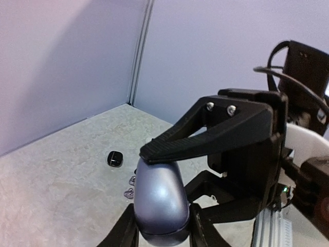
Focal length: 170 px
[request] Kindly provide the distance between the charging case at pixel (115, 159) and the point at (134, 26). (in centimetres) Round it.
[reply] 60 cm
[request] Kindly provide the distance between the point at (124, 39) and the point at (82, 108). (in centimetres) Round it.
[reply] 35 cm
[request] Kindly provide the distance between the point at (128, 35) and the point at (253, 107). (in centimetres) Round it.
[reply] 76 cm
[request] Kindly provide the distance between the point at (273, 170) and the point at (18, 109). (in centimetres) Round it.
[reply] 60 cm
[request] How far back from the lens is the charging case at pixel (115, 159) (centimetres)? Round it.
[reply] 49 cm
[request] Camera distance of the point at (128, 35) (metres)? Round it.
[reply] 0.72 m
